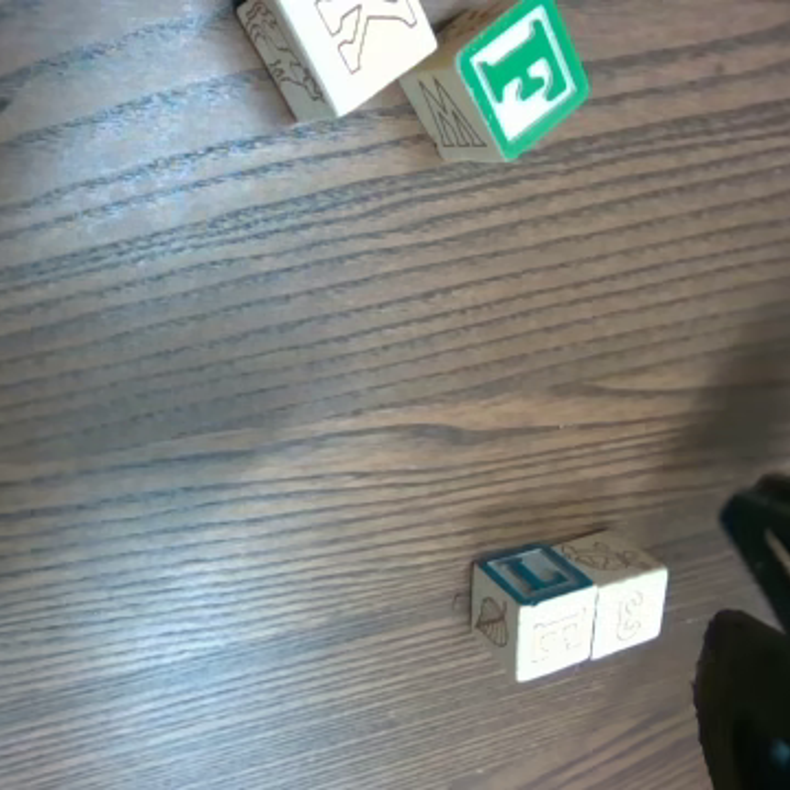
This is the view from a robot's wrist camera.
In which direction and by how much should the end effector translate sideways to align with the pale block near 499,86?
Answer: Right 4 cm
Fingertips: closer than 8 cm to the pale wooden letter cube near 534,595? Return a boolean.
Answer: False
State the up/down offset of the pale block near 499,86 from the gripper's pointing line in the tool frame.
Answer: Up 6 cm
Tell me how much farther the gripper must advance to line up with the pale block near 499,86.
Answer: 11 cm
